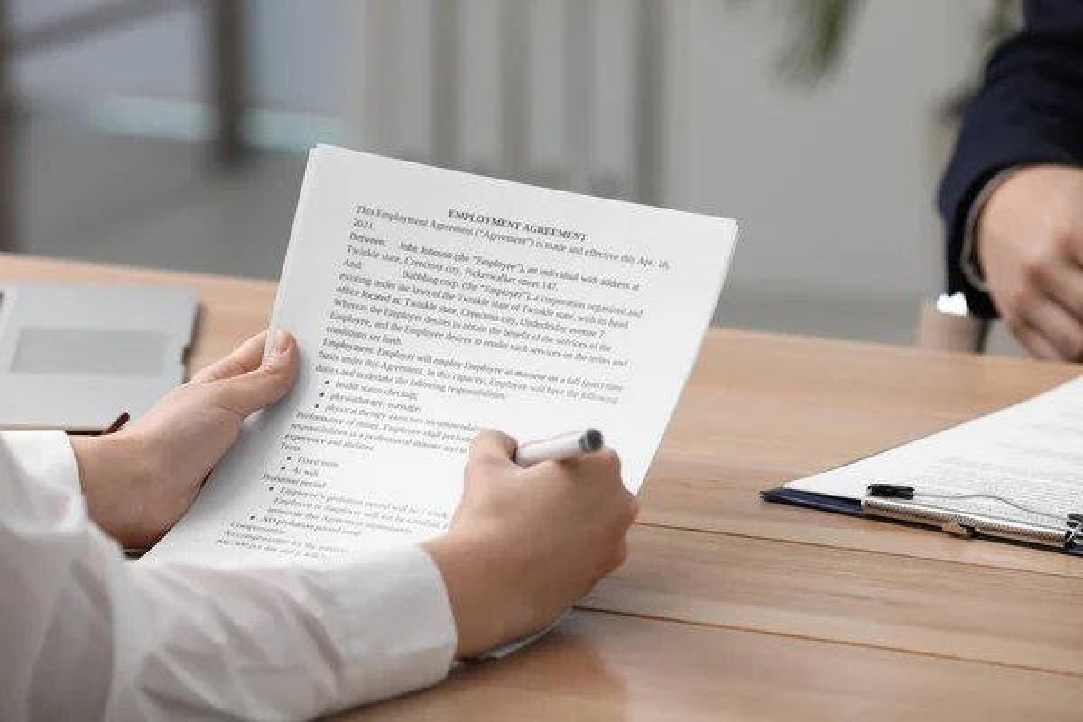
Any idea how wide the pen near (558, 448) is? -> 1.1 cm
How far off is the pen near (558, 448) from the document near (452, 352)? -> 11.0 cm
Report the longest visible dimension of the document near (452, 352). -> 33.2 cm
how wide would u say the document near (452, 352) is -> 22.0 cm
